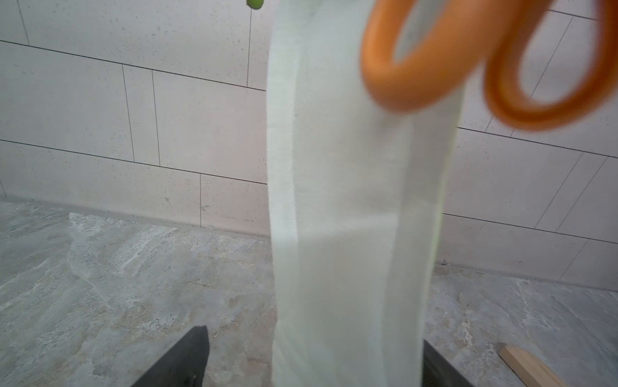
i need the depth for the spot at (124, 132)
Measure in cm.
around 32.5 centimetres
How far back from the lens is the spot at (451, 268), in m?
around 0.372 metres
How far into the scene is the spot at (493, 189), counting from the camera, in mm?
around 369 millimetres
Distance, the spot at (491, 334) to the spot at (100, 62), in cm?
around 56.3 centimetres
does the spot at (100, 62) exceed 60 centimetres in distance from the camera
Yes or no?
no
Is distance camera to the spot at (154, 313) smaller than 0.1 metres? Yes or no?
no
